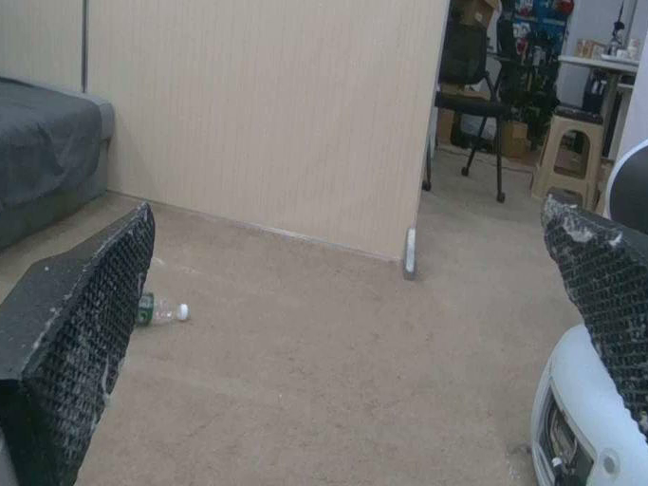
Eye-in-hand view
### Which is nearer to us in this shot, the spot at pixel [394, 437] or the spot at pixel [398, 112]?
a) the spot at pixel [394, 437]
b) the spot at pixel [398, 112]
a) the spot at pixel [394, 437]

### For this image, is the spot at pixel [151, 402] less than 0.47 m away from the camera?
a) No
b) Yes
a) No

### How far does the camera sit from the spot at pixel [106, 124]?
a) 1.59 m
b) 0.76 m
a) 1.59 m

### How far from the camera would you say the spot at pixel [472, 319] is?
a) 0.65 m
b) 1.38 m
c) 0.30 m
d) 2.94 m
b) 1.38 m

